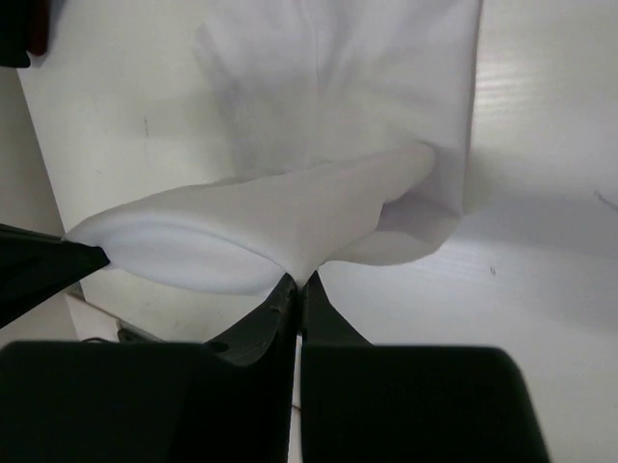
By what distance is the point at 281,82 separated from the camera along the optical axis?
0.29 metres

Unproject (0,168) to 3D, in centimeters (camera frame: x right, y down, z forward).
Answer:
(-51.3, -9.8, 60.6)

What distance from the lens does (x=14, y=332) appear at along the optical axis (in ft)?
2.16

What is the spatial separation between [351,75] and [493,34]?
0.09m

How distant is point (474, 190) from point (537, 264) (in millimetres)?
56

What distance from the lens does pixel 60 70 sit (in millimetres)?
477

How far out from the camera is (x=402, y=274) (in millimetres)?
275

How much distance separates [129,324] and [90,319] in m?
0.15

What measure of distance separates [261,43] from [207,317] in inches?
12.02

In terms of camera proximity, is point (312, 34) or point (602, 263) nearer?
point (602, 263)

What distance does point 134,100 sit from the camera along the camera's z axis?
1.322 feet

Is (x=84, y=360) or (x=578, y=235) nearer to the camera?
(x=84, y=360)

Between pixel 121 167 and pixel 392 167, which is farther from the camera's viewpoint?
pixel 121 167

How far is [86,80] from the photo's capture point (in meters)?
0.45

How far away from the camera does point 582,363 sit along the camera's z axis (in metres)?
0.22

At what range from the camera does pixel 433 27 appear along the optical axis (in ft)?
0.71

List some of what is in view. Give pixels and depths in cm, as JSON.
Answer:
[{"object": "cloth", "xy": [319, 154], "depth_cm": 28.6}]

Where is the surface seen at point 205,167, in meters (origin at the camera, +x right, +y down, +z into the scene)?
(-0.109, -0.060, 0.368)
